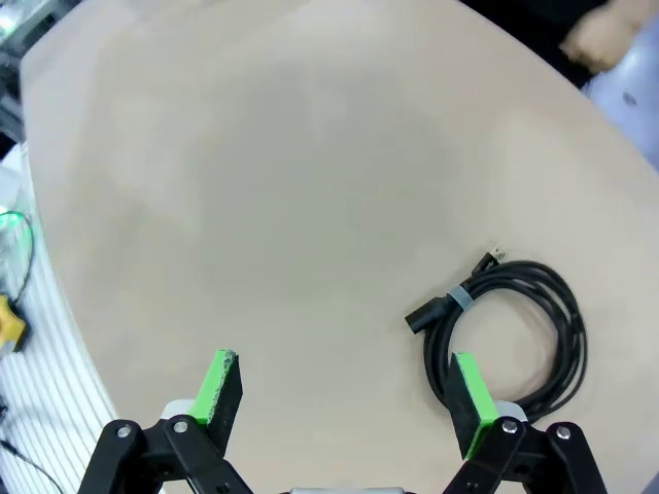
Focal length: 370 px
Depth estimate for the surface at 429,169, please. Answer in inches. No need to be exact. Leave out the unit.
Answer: 13
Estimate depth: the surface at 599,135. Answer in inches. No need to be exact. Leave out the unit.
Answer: 12
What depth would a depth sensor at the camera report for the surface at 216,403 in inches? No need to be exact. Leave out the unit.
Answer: 4
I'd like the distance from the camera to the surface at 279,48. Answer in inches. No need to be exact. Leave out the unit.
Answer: 15
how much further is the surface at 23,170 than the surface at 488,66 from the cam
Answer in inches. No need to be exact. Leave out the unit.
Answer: 11
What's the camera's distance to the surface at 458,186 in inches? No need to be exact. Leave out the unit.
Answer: 12
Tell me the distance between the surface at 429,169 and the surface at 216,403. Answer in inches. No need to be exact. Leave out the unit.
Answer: 11
